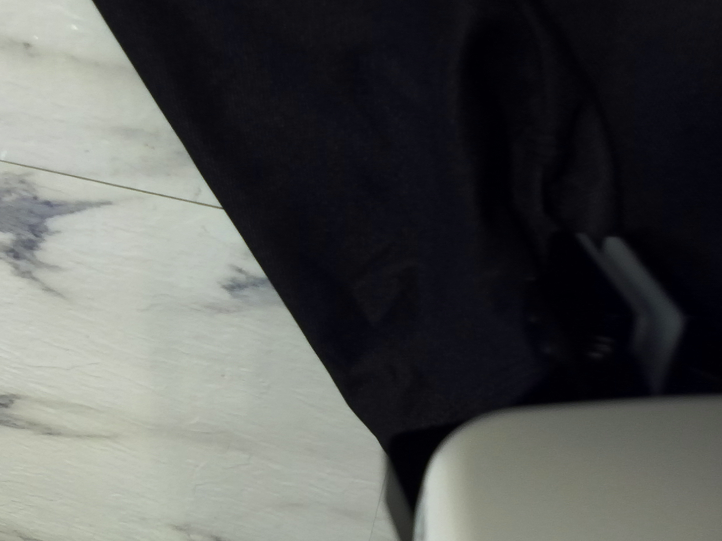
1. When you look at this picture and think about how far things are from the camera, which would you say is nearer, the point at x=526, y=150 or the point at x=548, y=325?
The point at x=548, y=325.
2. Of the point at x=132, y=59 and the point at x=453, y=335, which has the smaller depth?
The point at x=132, y=59.
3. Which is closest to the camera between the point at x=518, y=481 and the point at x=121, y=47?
The point at x=518, y=481.
